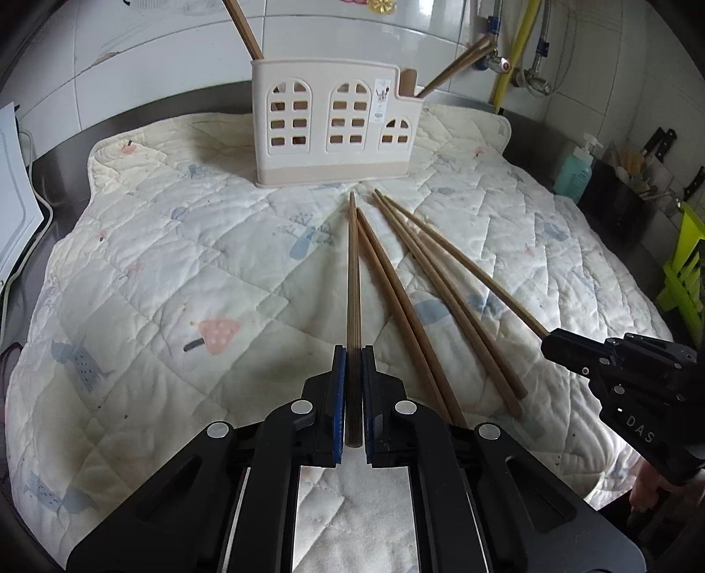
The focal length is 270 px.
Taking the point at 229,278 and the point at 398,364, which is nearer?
the point at 398,364

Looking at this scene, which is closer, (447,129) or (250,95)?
(250,95)

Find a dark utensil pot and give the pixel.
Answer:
(635, 176)

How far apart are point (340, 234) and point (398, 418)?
0.18m

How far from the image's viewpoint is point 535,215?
1.021 ft

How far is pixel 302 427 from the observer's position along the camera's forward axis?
0.07 m

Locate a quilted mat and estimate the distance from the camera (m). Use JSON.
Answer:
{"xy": [176, 265], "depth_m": 0.183}

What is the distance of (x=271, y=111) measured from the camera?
0.708ft

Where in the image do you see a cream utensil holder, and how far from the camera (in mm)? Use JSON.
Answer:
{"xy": [335, 128], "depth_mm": 248}

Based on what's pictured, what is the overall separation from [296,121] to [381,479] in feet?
0.97

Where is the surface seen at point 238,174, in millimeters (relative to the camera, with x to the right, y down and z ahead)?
(-144, -137, 294)

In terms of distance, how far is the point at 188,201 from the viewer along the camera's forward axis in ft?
0.81

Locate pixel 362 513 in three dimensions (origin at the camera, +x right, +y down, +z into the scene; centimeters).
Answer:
(0.4, 10.8, 9.4)

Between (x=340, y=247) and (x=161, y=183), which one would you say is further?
(x=161, y=183)

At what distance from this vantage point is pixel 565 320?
18.5cm

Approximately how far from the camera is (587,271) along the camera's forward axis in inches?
9.55

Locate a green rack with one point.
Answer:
(685, 273)

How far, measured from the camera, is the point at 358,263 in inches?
7.52

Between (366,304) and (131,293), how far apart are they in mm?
182

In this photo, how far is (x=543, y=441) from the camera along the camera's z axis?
117 millimetres

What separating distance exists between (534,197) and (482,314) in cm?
31.4
